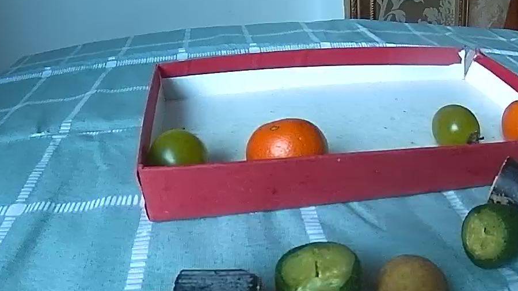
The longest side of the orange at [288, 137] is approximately 4.0 cm.
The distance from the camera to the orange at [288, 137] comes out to 21.7 cm.
